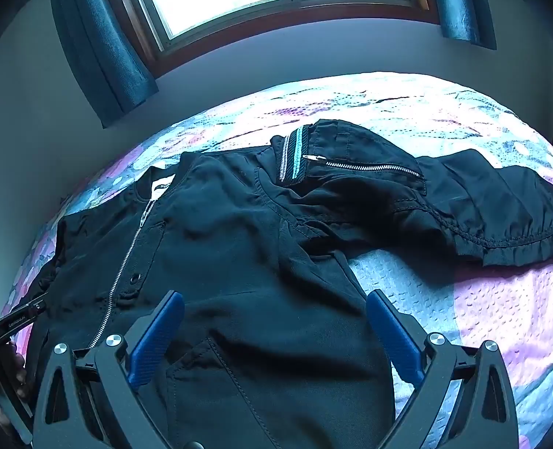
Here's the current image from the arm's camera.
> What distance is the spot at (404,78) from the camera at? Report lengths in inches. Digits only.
15.3
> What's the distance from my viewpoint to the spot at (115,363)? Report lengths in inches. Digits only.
1.9
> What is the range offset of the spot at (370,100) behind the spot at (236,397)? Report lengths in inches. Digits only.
9.4
